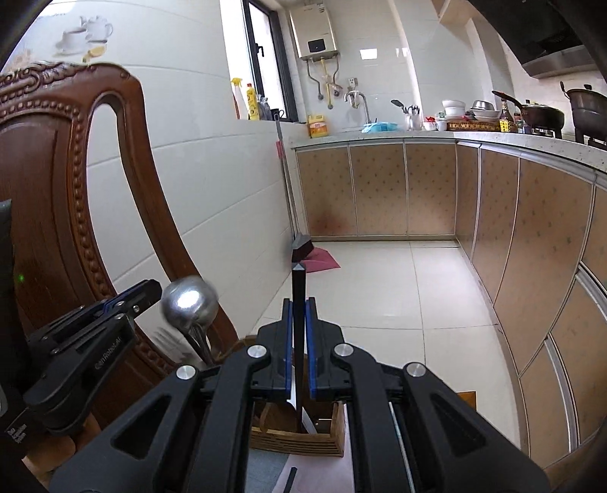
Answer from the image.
lens-to-point at [173, 258] distance: 27.5 cm.
distance between the point at [173, 258] and the point at [402, 309]: 101.3 cm.
farther object (the point at [145, 131] | the point at [129, 302]): The point at [145, 131].
closest between the point at [386, 325] and the point at [280, 124]: The point at [386, 325].
